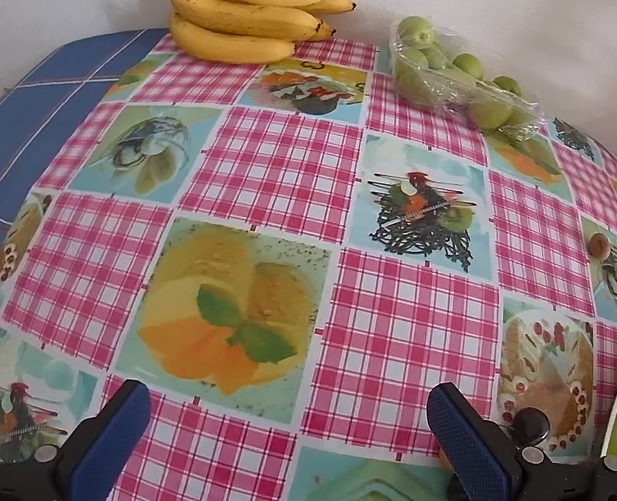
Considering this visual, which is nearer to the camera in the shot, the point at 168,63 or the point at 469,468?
the point at 469,468

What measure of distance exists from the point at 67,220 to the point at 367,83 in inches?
12.78

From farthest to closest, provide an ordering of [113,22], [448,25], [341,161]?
1. [113,22]
2. [448,25]
3. [341,161]

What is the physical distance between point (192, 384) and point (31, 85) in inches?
21.06

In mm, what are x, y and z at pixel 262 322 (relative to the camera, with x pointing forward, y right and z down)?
(196, -28, 43)

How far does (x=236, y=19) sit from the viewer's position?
0.296m

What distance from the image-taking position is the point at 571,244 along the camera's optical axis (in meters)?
0.251

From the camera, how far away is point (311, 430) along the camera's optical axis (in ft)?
0.545

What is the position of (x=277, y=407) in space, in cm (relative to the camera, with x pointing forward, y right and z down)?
(17.2, -1.6, 8.8)

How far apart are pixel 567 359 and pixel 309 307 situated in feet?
0.700

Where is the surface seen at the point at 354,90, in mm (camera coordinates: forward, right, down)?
(319, 50, -169)

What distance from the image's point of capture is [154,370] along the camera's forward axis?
17.4 centimetres

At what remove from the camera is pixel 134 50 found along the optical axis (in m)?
0.366

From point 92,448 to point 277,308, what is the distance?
0.146 meters

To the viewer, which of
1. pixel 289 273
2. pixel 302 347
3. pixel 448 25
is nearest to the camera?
pixel 302 347

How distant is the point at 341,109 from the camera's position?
0.297 metres

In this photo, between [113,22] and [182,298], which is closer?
[182,298]

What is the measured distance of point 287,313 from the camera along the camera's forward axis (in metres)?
0.200

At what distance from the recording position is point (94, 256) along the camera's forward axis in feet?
0.682

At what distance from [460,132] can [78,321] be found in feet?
1.214

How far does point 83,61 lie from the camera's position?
1.190 ft

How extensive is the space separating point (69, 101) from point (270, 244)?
34.0 cm
